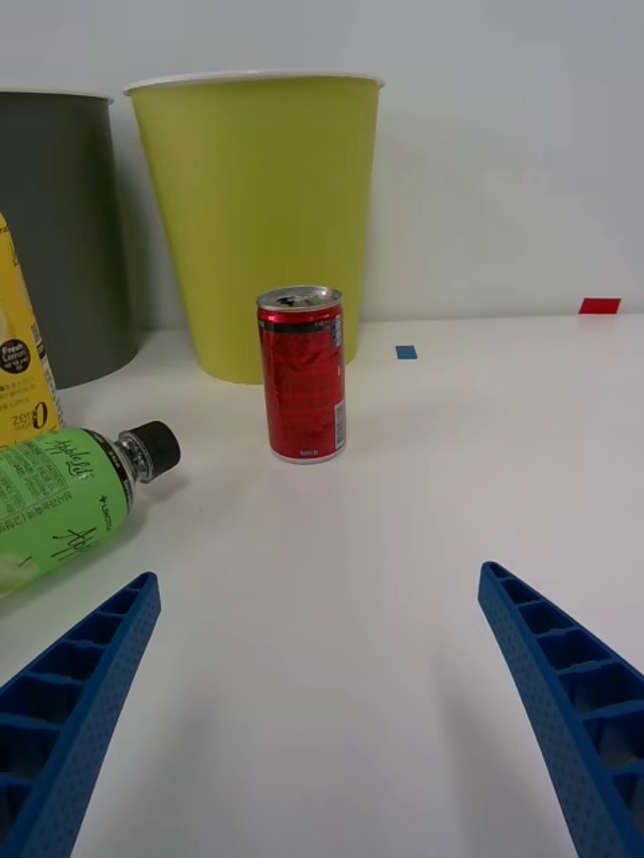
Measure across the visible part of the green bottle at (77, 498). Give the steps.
True span ≈ 6.0 cm
Endpoints: (43, 436), (101, 542)
Apparent span = √((101 − 43)² + (542 − 436)²) = 121 px
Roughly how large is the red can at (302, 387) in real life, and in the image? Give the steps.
True span ≈ 11.1 cm
Endpoints: (299, 287), (305, 461)
Apparent span = √((305 − 299)² + (461 − 287)²) = 174 px
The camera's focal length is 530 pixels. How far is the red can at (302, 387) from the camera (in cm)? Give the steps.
Distance = focal length × true span / apparent span = 530 × 11.1 / 174 = 33.8 cm
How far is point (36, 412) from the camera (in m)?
0.340
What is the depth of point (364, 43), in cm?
47.9
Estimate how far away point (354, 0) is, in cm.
46.3
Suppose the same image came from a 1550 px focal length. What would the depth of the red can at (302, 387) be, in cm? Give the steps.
Distance = focal length × true span / apparent span = 1550 × 11.1 / 174 = 98.9 cm
